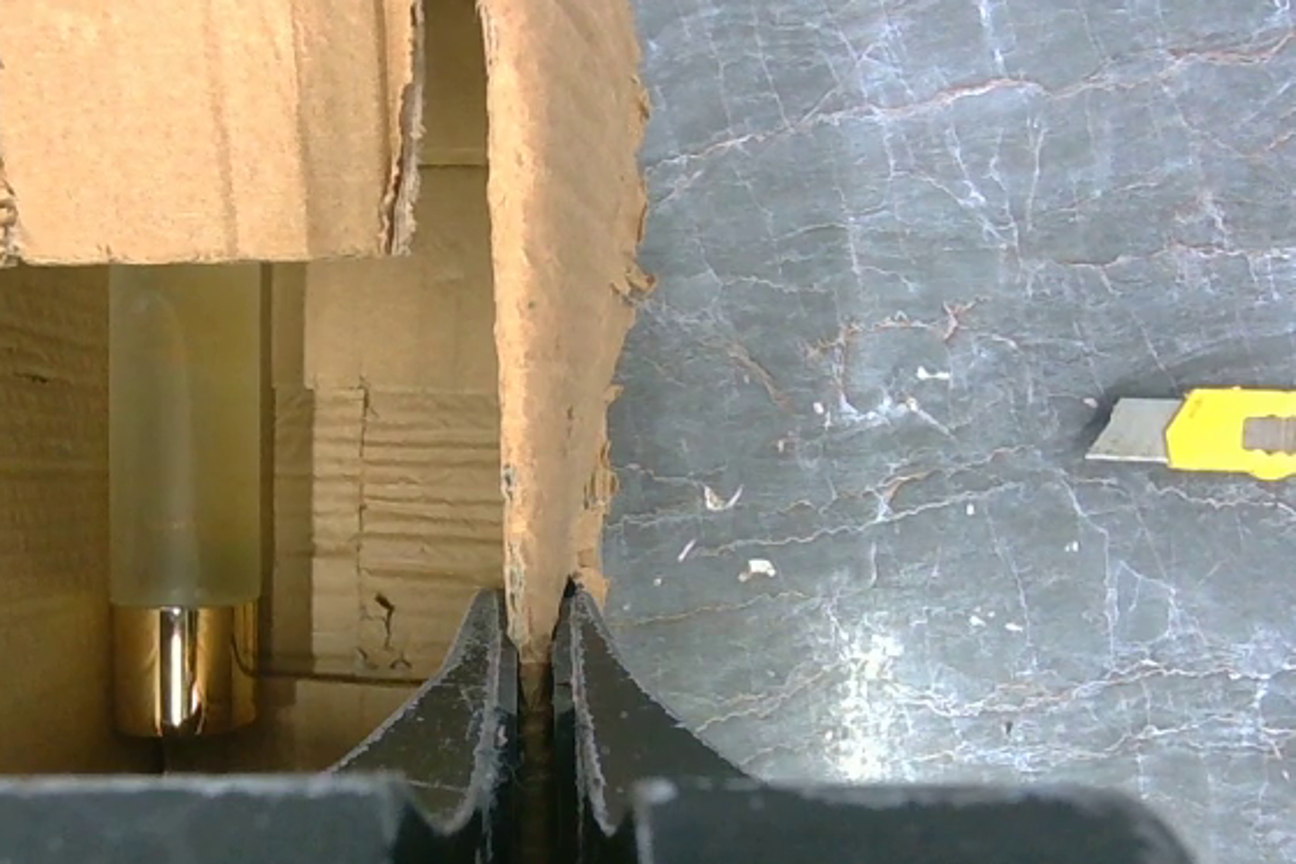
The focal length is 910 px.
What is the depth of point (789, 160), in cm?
27.4
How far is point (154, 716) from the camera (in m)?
0.28
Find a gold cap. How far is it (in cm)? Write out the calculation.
Position in the image: (179, 661)
Endpoints: (113, 672), (254, 668)
Apparent size = √((254 − 113)² + (672 − 668)²) = 141 px
Real size ≈ 4.1 cm
Distance from the camera = focal length × real size / apparent size = 910 × 4.1 / 141 = 26.5 cm
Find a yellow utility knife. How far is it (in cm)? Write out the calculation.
Position in the image: (1216, 429)
Endpoints: (1191, 392), (1191, 469)
Apparent size = 469 − 392 = 77 px
Real size ≈ 2.1 cm
Distance from the camera = focal length × real size / apparent size = 910 × 2.1 / 77 = 24.8 cm
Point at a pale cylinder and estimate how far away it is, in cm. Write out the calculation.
Position in the image: (186, 320)
Endpoints: (110, 435), (260, 435)
Apparent size = 260 − 110 = 150 px
Real size ≈ 4.4 cm
Distance from the camera = focal length × real size / apparent size = 910 × 4.4 / 150 = 26.7 cm
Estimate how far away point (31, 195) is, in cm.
13.6
